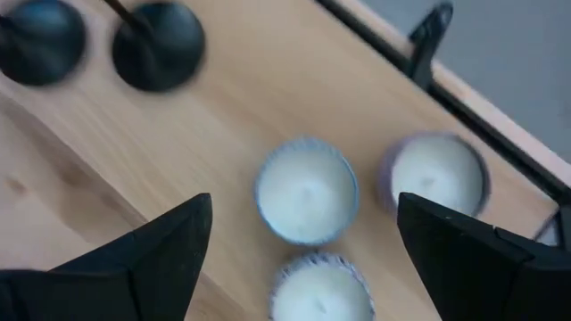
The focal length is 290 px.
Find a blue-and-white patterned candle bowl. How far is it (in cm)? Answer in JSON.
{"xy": [306, 192], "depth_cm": 17.5}
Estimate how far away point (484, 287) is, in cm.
6.7
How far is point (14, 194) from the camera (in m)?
0.250
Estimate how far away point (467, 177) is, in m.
0.172
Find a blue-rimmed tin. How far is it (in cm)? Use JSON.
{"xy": [312, 144], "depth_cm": 17.1}
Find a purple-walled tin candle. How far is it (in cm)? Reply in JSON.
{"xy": [433, 168], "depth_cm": 17.4}
